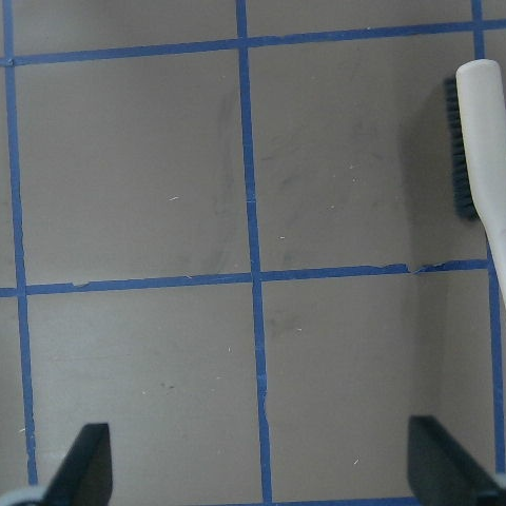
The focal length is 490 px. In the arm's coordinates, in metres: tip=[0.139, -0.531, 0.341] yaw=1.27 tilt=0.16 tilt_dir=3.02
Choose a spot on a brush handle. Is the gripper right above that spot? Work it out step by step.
Brush handle: at (478, 78)
Where the gripper would land: (244, 327)
Offset right in the picture ~ 0.212 m
Offset up in the picture ~ 0.223 m
Picture right, in the arm's axes = (cos(yaw), sin(yaw)) = (cos(1.27), sin(1.27)) = (0.296, 0.955)
Picture up, in the arm's axes = (-sin(yaw), cos(yaw)) = (-0.955, 0.296)
Move = offset right * picture right + offset up * picture up = 0.212 * (0.296, 0.955) + 0.223 * (-0.955, 0.296) = (-0.150, 0.268) m
New position = tip + move = (0.139, -0.531) + (-0.150, 0.268) = (-0.011, -0.263) m
Length of the move = sqrt((-0.150)**2 + 0.268**2) = 0.307 m
Lined up (within 0.02 m)? 0.307 >= 0.02, so no
